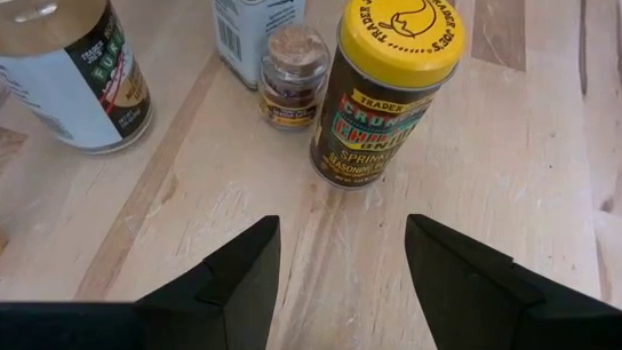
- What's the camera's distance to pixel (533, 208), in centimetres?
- 24 centimetres
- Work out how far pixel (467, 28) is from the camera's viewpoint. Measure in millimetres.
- 307 millimetres
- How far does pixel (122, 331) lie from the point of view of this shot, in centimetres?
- 3 centimetres
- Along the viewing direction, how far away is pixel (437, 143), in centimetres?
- 25 centimetres
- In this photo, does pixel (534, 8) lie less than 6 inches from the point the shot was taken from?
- Nope
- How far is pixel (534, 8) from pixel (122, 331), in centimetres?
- 40 centimetres
